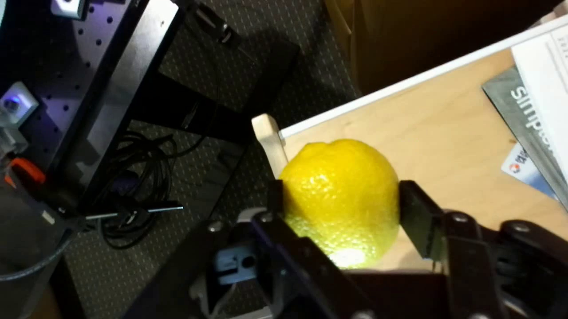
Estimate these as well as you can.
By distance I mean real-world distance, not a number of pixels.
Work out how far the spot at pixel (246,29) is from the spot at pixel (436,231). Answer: 1112 millimetres
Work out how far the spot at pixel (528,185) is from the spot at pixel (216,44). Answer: 1030 millimetres
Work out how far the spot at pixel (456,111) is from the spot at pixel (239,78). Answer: 884 millimetres
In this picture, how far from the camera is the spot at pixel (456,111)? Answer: 316 millimetres
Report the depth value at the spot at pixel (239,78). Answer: 1107 millimetres
